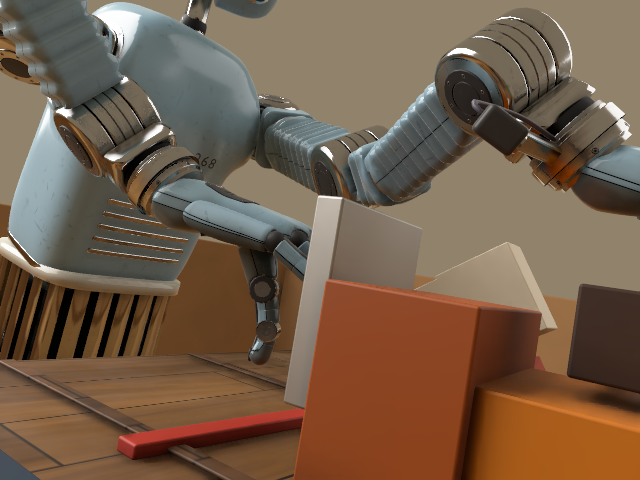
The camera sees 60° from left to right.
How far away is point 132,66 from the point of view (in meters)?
0.658

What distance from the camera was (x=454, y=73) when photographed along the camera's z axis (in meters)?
0.367

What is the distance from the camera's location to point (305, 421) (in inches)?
12.29

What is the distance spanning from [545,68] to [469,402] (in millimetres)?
219

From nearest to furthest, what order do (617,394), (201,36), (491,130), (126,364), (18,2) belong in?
(491,130) < (617,394) < (18,2) < (126,364) < (201,36)

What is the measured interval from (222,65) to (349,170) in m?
0.278

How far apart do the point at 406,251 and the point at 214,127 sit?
44.3 cm

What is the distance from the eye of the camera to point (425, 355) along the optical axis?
11.05 inches

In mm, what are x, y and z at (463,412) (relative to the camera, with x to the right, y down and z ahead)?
(69, 83, 268)

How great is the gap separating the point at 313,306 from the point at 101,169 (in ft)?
0.772

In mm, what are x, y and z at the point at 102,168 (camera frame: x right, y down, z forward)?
(-179, -59, 457)

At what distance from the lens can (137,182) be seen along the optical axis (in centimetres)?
43.8

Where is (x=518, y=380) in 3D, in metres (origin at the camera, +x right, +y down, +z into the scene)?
(0.114, 0.081, 0.321)

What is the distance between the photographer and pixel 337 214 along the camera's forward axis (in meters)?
0.336

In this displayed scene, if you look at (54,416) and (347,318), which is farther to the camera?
(54,416)

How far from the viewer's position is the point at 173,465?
34.4 cm

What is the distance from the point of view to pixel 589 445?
0.246 meters

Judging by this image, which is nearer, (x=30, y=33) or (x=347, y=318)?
(x=347, y=318)

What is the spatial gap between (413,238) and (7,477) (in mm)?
301

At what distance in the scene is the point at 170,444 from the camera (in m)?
0.360

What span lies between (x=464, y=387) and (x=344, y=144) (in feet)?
1.312

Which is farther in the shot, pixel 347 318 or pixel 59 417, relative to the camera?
pixel 59 417

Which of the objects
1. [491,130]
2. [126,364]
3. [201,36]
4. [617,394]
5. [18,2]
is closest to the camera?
[491,130]
